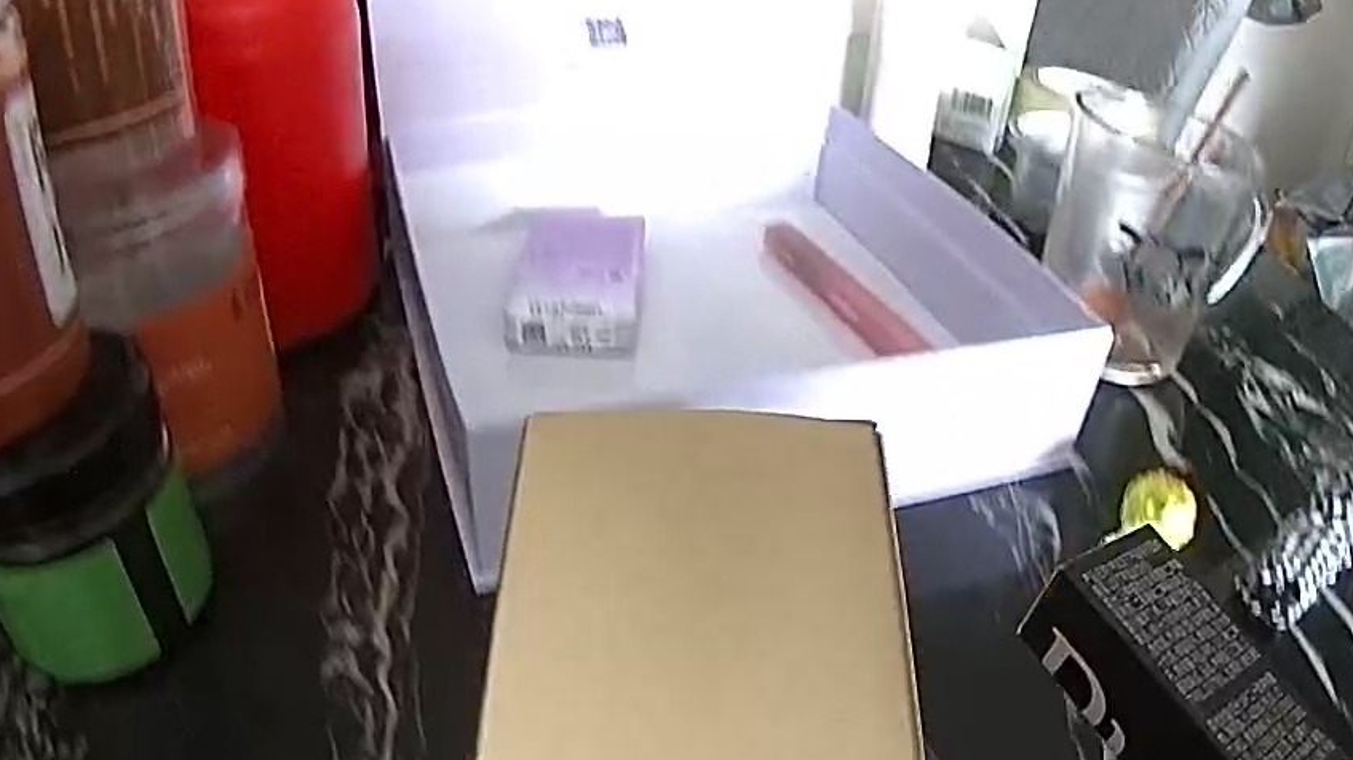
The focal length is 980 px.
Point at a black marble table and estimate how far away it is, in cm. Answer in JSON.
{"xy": [360, 669], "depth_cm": 26.2}
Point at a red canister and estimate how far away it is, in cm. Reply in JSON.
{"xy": [272, 158], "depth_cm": 31.4}
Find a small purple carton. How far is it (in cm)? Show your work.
Pixel: (579, 281)
Edge pixels: (513, 278), (642, 288)
Size in pixels = √((642 − 513)² + (288 − 278)²) = 129 px
True size ≈ 5.3 cm
Depth = focal length × true size ÷ size in pixels = 980 × 5.3 ÷ 129 = 40.3 cm
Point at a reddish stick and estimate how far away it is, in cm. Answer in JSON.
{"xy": [847, 289], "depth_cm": 40.5}
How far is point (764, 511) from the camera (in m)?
0.111
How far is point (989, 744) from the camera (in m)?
0.258
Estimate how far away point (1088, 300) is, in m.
0.378
